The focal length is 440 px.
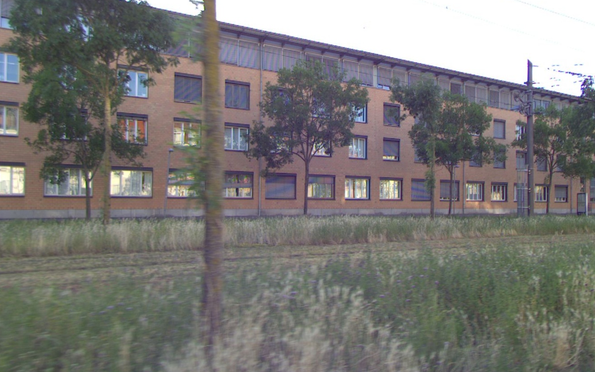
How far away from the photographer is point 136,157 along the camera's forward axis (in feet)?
101

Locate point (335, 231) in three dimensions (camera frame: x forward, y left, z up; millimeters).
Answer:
(13638, -1165, -1357)

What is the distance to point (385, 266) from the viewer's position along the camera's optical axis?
575cm

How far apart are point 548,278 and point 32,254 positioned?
9.33m

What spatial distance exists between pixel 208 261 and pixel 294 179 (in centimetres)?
2813

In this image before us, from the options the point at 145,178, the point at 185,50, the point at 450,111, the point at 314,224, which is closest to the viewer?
the point at 185,50

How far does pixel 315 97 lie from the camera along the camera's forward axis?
31462mm

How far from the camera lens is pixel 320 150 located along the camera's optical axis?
38.0m

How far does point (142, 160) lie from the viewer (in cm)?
3102

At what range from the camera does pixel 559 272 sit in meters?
4.96

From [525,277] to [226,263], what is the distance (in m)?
5.20

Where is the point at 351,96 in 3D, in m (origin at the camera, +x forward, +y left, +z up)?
(28.07, -3.44, 5.49)

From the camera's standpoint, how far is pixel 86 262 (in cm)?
839

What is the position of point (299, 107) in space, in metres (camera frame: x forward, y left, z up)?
(25.14, -0.15, 4.26)

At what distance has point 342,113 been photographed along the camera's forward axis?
26.1 meters

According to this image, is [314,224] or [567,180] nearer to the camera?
[314,224]

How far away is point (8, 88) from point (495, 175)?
44230mm

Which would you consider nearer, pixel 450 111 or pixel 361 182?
pixel 450 111

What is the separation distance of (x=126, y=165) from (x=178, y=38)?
1185 inches

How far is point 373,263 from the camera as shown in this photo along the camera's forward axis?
230 inches

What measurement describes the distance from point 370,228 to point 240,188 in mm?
21399

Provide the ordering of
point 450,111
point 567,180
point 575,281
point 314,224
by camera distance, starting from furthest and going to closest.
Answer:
point 567,180
point 450,111
point 314,224
point 575,281

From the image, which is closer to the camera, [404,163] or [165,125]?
[165,125]
